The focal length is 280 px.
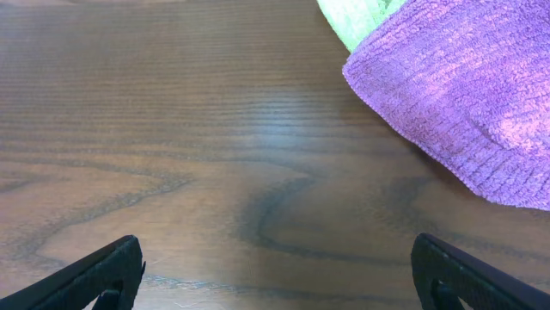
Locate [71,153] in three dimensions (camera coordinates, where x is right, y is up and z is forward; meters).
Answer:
(-0.145, 0.000, 0.200)

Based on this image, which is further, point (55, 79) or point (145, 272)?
point (55, 79)

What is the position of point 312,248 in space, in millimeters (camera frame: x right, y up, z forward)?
(24, -57, 168)

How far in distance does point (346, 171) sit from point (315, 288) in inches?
2.97

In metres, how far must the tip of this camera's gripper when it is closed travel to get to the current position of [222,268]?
0.08

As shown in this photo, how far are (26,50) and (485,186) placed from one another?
37.2 cm

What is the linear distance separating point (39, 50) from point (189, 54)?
135mm

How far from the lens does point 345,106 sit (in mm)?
209

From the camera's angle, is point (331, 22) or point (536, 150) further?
point (331, 22)

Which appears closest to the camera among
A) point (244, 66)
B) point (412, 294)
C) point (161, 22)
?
point (412, 294)

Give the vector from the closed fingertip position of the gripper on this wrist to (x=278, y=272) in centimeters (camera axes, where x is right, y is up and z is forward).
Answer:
(0.4, -3.5, 6.8)

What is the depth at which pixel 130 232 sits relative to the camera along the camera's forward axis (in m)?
0.17

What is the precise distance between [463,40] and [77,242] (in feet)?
0.86

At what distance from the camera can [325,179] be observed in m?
0.19

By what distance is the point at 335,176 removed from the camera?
0.19 metres

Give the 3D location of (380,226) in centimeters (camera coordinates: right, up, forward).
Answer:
(6.7, -4.5, 17.2)

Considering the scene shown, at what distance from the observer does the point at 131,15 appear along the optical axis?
257mm

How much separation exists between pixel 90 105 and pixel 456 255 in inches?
9.75

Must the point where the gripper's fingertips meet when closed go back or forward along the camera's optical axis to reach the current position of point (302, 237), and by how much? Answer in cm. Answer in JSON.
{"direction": "forward", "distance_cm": 7.6}

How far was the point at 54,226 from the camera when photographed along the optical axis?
178 mm

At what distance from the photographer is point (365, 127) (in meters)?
0.20

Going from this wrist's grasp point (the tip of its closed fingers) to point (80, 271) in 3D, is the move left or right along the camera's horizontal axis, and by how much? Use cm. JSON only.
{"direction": "left", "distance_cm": 4.9}

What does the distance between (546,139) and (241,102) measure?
0.659 ft

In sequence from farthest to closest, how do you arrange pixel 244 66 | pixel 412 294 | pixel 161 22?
pixel 161 22, pixel 244 66, pixel 412 294

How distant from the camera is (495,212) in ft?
0.57

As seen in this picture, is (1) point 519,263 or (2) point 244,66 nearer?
(1) point 519,263

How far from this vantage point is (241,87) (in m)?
0.22
